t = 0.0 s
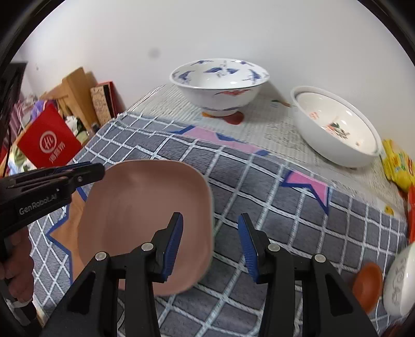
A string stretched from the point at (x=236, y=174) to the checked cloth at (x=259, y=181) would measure 2.8 cm.
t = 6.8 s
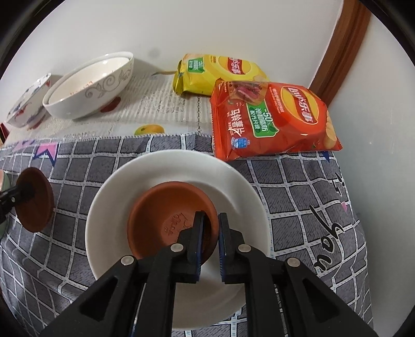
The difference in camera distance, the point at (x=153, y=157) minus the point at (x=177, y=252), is 3.3 cm.
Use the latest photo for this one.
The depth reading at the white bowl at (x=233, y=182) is 10.4 cm.
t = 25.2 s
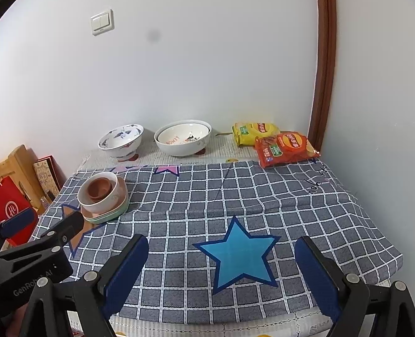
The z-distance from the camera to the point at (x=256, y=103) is 63.5 cm.
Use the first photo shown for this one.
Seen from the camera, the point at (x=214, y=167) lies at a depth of 18.5 cm.
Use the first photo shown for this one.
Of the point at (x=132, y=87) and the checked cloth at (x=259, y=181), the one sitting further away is the point at (x=132, y=87).
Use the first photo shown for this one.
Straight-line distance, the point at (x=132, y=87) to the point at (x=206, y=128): 38.0 cm.
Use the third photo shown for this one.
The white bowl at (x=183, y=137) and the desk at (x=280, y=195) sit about 38.2 cm from each other.
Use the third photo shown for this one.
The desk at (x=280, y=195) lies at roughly 40.8 cm from the camera.
